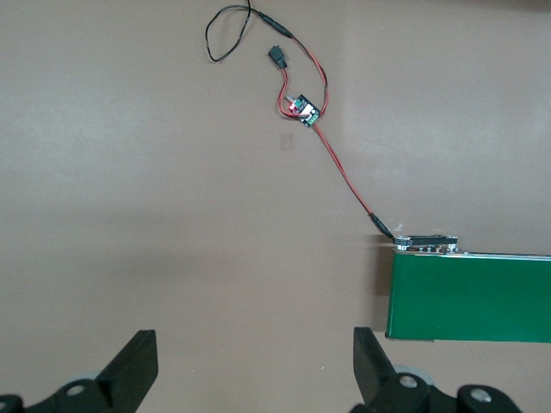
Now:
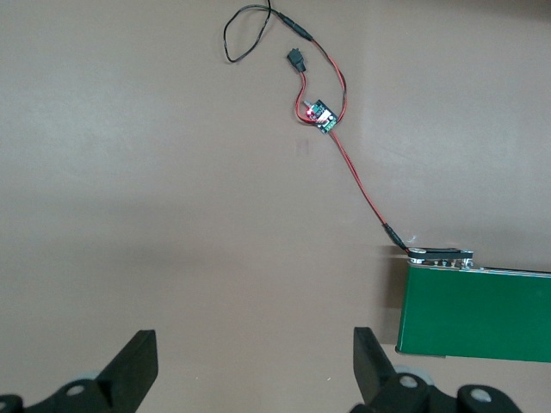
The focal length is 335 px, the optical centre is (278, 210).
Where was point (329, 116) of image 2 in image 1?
[311, 110]
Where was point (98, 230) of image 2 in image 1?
[92, 229]
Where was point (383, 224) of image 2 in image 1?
[369, 213]
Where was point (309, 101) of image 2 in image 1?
[291, 97]
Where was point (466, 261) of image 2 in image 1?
[451, 246]
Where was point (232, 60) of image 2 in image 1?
[214, 59]
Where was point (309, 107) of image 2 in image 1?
[292, 102]
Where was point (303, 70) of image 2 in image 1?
[284, 66]
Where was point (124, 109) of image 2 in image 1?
[112, 111]
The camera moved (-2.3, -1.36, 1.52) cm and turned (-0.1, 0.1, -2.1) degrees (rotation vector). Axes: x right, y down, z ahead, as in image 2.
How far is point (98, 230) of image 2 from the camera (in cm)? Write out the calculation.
In image 1: (92, 229)
Lens distortion: small
Without the rotation = (92, 229) rotated by (0.1, -0.1, 2.1) degrees = (91, 222)
Shift in y = 222 - 230 = -8 px, too small to triangulate
Depth ~ 59.0 cm
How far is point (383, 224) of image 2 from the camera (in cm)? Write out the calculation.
In image 1: (369, 213)
Lens distortion: small
Without the rotation = (369, 213) rotated by (0.1, -0.1, 2.1) degrees = (368, 216)
Shift in x = 368 - 383 = -15 px
Pixels from centre = 368 - 278 = 90 px
Depth = (focal length * move right - pixels from centre * move ahead) / shift = (335 * (-2.3) - 90 * 1.52) / (-15) = (-770.5 - 136.8) / (-15) = -907.3 / (-15) = 60.5 cm
